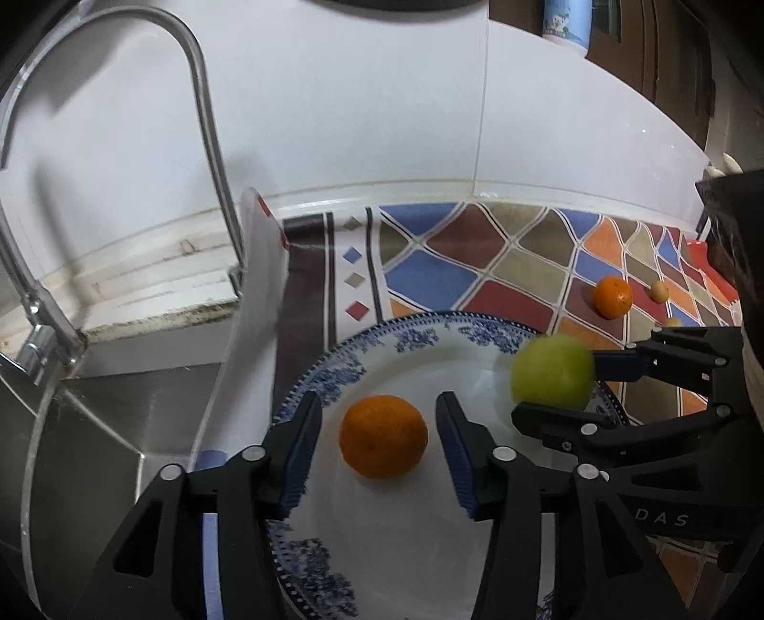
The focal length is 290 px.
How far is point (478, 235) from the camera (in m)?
0.282
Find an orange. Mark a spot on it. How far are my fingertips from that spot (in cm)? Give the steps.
Where the fingertips would meet: pixel (378, 400), depth ≈ 13.1 cm
Orange: pixel (383, 437), depth ≈ 9.6 cm
Forward = object depth - fingertip depth = 9.6 - 13.1 = -3.5 cm
Right of the fingertips ≈ 0.2 cm
Down from the fingertips ≈ 0.4 cm
Straight-line distance = sqrt(forward^2 + right^2 + down^2) = sqrt((-3.5)^2 + 0.2^2 + 0.4^2) = 3.5 cm
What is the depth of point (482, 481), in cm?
6.7
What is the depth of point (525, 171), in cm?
27.1
